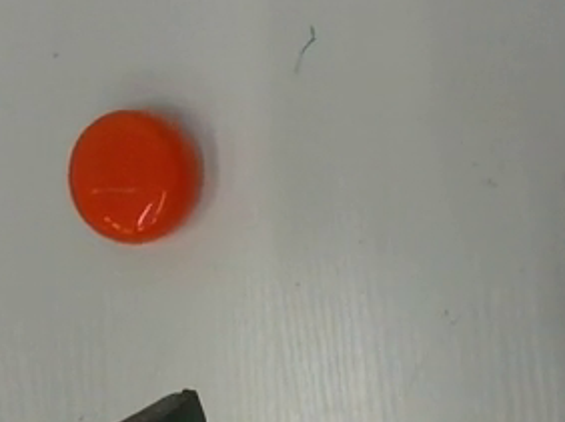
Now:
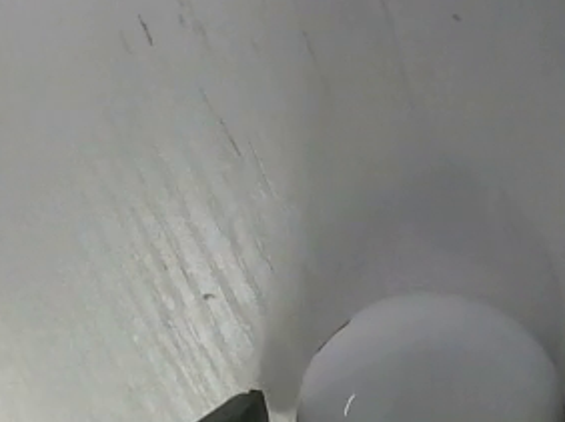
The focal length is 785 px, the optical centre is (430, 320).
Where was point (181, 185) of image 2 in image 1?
out of view
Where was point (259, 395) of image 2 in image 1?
on the gripper
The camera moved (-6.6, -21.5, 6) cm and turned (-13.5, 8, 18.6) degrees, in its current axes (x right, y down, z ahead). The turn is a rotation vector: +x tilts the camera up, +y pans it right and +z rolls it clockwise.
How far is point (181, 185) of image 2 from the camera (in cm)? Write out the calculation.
Same point in image 1: out of view, so can't triangulate
Depth ≈ 14.3 cm
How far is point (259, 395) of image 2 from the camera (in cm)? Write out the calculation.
Same point in image 1: it moves with the camera, so can't triangulate
Depth ≈ 14.9 cm
